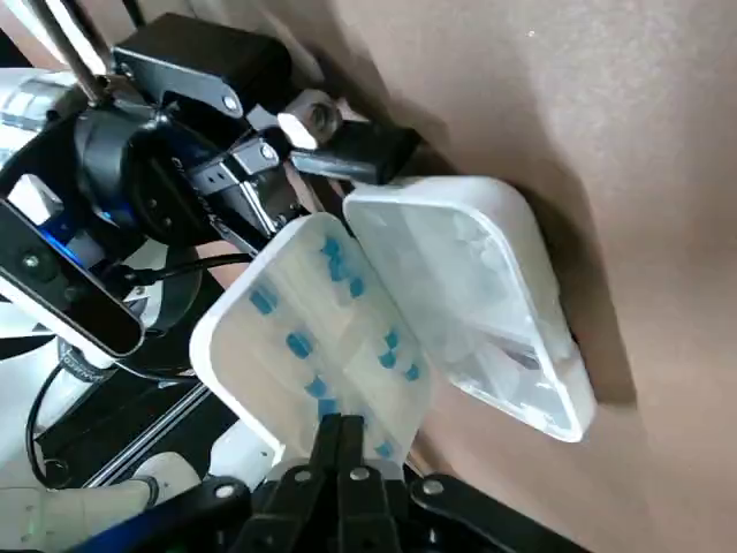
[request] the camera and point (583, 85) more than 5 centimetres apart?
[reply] yes
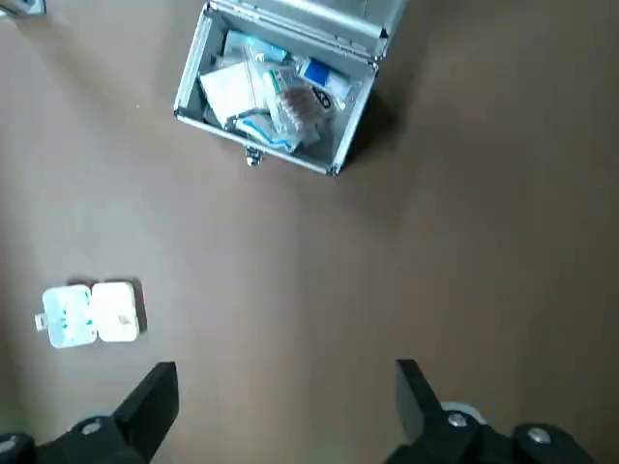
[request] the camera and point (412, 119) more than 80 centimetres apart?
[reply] no
